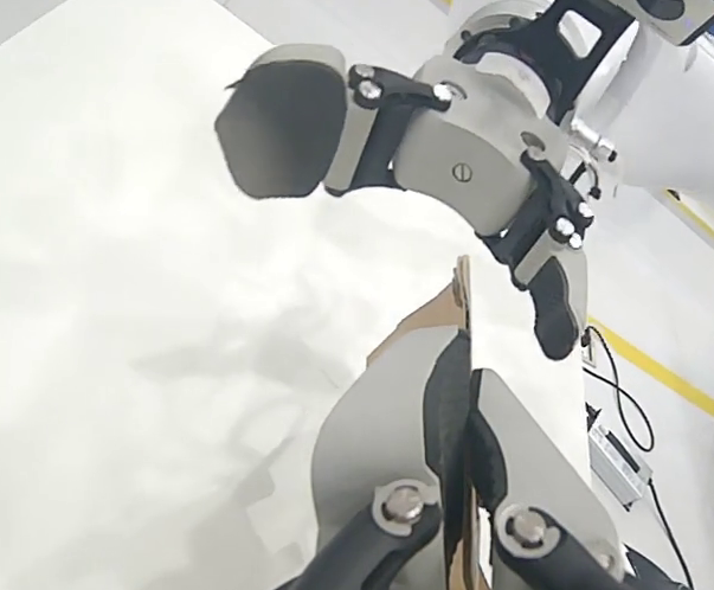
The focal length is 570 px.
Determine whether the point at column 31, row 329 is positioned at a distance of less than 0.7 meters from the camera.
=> Yes.
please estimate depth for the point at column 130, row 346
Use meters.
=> 0.367 meters.
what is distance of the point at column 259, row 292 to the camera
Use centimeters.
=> 44.4 centimeters.
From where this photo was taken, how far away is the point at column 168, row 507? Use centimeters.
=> 32.0 centimeters.
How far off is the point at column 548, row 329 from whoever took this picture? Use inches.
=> 8.0 inches.
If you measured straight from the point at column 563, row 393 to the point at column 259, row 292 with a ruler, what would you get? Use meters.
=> 0.347 meters.
